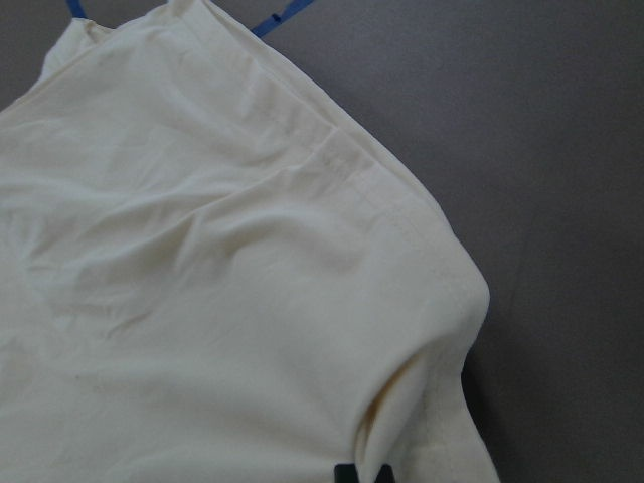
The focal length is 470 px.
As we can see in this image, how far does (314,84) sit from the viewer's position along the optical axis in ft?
0.898

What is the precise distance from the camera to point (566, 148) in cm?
24.8

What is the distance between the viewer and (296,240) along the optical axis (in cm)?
24.2

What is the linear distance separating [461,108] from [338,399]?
0.175m

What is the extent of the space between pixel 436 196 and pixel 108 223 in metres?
0.200

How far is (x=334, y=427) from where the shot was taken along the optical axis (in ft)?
0.657

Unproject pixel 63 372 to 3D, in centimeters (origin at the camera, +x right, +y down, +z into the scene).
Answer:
(-15.6, 8.0, 27.9)

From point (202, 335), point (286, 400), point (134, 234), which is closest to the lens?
point (286, 400)

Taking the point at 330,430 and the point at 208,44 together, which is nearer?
the point at 330,430

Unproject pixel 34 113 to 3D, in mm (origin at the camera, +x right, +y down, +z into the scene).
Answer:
(-207, -91, 332)

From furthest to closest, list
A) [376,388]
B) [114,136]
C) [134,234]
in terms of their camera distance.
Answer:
[114,136]
[134,234]
[376,388]

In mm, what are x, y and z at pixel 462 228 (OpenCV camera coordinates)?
(76, -6, 253)

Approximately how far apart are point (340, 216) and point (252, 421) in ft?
0.363

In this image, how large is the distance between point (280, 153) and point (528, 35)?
0.515 feet

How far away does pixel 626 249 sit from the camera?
9.06 inches

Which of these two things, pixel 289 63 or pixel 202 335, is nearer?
pixel 202 335

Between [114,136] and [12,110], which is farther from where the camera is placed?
[12,110]

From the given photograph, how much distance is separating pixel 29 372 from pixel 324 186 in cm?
21.5

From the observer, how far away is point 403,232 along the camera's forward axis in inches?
8.40

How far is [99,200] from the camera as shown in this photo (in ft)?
0.968

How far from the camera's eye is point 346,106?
0.939 ft

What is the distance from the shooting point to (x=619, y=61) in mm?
249

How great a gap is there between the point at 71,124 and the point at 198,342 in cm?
18.5
